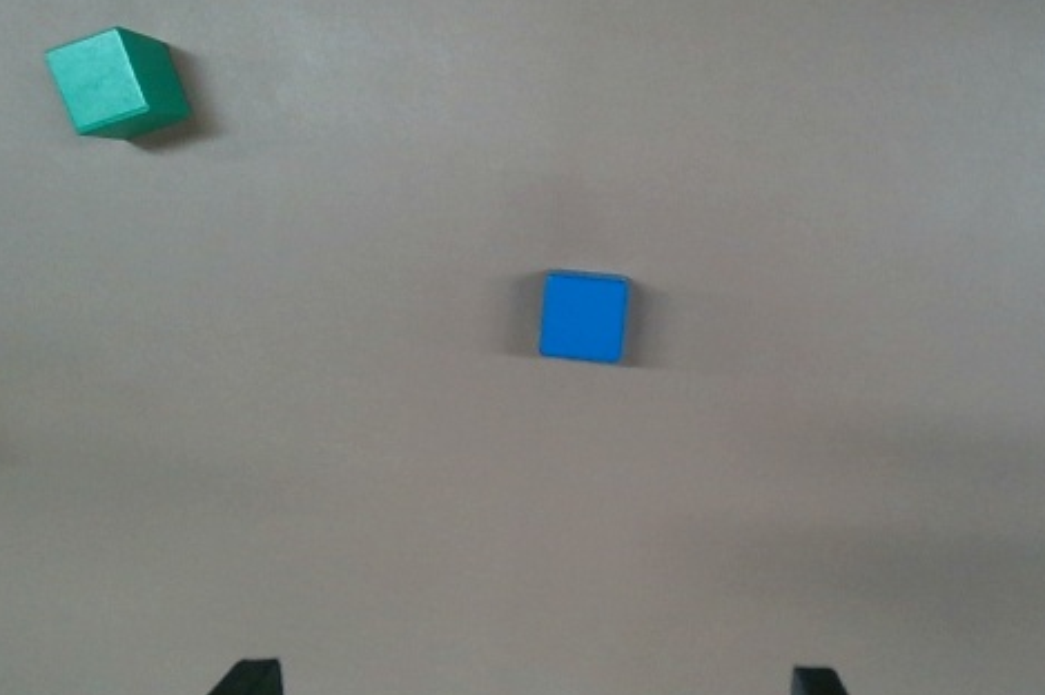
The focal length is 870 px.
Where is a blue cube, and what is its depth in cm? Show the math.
Position in the image: (584, 317)
Endpoints: (541, 313), (632, 321)
Size in pixels = √((632 - 541)² + (321 - 313)²) = 91 px
Actual size ≈ 5.4 cm
Distance from the camera = focal length × actual size / size in pixels = 870 × 5.4 / 91 = 51.6 cm
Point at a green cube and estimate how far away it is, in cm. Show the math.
Position in the image: (116, 83)
Endpoints: (63, 105), (174, 65)
Size in pixels = √((174 - 63)² + (105 - 65)²) = 118 px
Actual size ≈ 6.8 cm
Distance from the camera = focal length × actual size / size in pixels = 870 × 6.8 / 118 = 50.1 cm
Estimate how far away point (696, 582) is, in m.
0.60
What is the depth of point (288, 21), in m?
0.53
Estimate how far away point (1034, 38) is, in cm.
52.1
